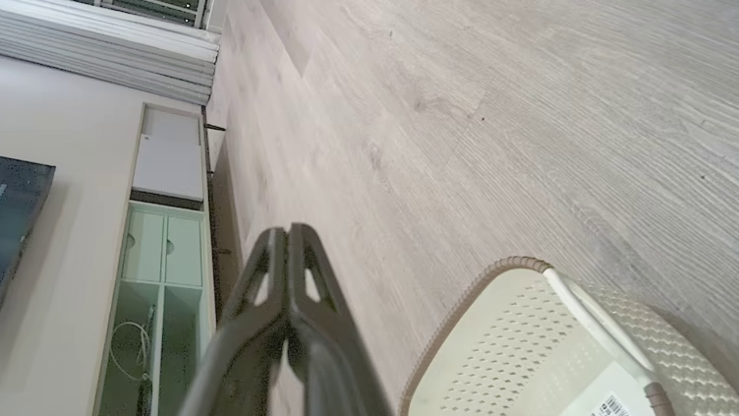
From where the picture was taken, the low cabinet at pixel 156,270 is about 1.72 m away.
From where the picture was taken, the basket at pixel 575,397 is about 0.60 m away.
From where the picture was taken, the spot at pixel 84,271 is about 1.93 m away.
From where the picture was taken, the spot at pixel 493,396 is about 0.63 m away.
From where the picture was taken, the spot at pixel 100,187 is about 2.43 m away.
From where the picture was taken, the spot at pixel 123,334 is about 1.64 m away.
